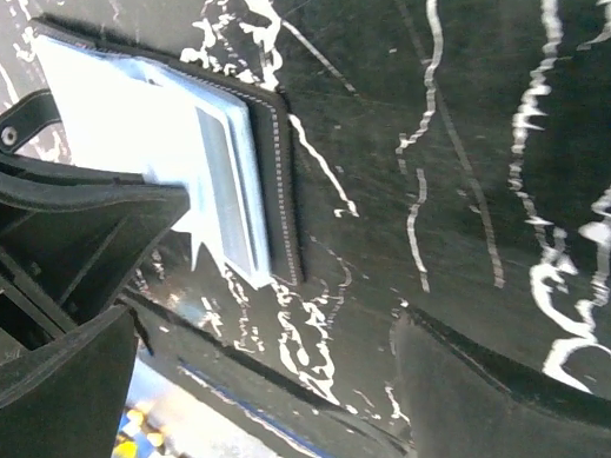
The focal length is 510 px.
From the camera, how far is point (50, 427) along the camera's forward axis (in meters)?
0.084

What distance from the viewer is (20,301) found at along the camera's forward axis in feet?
0.557

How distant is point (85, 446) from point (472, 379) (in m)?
0.077

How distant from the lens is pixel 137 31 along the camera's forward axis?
8.06 inches

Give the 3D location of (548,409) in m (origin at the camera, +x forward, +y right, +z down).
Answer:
(0.075, 0.035, 0.026)

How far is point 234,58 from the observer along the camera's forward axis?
181 millimetres

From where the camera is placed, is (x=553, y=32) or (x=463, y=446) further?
(x=553, y=32)

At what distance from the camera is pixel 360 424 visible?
31.1 cm

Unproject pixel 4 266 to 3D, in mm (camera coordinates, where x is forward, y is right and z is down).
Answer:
(163, -101, 13)

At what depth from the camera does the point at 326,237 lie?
0.212 metres

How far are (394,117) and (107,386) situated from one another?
4.29 inches

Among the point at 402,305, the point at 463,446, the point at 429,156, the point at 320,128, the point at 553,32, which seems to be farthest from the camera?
the point at 402,305

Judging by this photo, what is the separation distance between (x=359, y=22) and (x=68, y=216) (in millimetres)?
124

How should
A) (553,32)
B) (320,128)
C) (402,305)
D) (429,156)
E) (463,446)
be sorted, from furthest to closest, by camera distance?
1. (402,305)
2. (320,128)
3. (429,156)
4. (553,32)
5. (463,446)

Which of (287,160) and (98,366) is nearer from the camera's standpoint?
(98,366)

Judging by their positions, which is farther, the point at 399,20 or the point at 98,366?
the point at 399,20

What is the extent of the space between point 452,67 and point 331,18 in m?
0.038

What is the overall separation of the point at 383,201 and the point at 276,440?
30.9cm

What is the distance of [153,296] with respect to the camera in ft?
1.301

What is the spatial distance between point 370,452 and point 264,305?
0.128m

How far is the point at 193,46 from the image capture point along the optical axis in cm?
19.0

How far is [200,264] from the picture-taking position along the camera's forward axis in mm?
304

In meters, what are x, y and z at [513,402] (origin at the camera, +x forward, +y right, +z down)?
(0.079, 0.032, 0.026)
